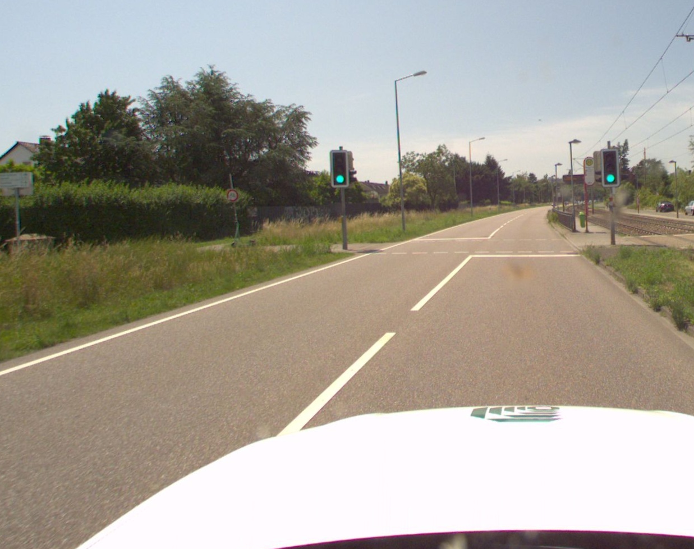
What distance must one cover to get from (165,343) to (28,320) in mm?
2980

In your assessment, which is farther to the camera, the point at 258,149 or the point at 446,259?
the point at 258,149

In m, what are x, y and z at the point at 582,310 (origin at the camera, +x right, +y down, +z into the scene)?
(3.27, 0.55, 7.19)

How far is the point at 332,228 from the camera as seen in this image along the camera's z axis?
31.2 meters

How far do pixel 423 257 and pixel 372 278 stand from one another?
4.59 meters

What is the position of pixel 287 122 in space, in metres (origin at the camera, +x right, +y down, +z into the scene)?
(-4.22, -11.64, 44.06)

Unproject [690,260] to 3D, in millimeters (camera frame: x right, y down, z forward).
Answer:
(7642, -186, 10781)

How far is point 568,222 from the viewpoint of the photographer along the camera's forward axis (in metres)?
27.2

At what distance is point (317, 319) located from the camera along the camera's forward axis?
8.04 m

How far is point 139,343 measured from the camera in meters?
7.51

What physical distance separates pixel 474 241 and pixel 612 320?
1562 cm

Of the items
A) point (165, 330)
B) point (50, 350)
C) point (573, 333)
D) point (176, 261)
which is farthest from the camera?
point (176, 261)

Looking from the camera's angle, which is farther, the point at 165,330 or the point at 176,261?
the point at 176,261

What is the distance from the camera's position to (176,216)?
3302 centimetres

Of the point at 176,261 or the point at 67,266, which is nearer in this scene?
the point at 67,266

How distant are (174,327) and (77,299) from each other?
2.65 meters

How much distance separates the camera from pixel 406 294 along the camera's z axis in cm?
952

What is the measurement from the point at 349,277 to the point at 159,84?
36.2 metres

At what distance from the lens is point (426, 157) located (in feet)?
251

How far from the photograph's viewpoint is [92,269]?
416 inches

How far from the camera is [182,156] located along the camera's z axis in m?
40.3

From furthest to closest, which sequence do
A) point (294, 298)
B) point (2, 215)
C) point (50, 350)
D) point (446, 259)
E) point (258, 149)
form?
1. point (258, 149)
2. point (2, 215)
3. point (446, 259)
4. point (294, 298)
5. point (50, 350)

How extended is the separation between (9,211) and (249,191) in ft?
55.3
